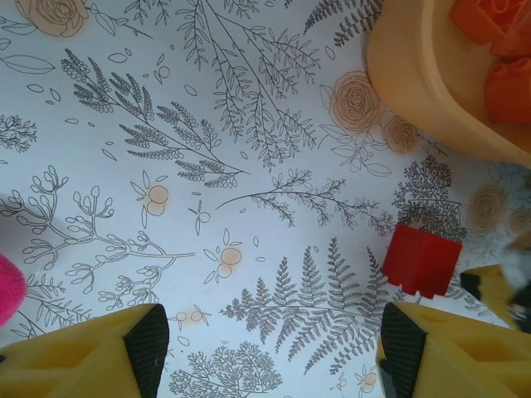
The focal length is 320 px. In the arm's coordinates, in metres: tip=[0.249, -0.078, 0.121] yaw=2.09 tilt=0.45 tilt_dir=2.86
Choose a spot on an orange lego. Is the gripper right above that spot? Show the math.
Orange lego: pixel (508, 87)
Going straight down, the gripper lands at: (213, 232)
Error right in the image ~ 0.207 m
Error up in the image ~ 0.089 m
Image right, in the arm's axes = (cos(yaw), sin(yaw)) = (cos(2.09), sin(2.09)) = (-0.496, 0.868)
Image up, in the arm's axes = (-sin(yaw), cos(yaw)) = (-0.868, -0.496)
Move = error right * image right + error up * image up = 0.207 * (-0.496, 0.868) + 0.089 * (-0.868, -0.496) = (-0.180, 0.136) m
Goal = tip + move = (0.249, -0.078) + (-0.180, 0.136) = (0.069, 0.058) m
Length of the move = sqrt((-0.180)**2 + 0.136**2) = 0.226 m
Lined up (within 0.02 m)? 0.226 >= 0.02, so no
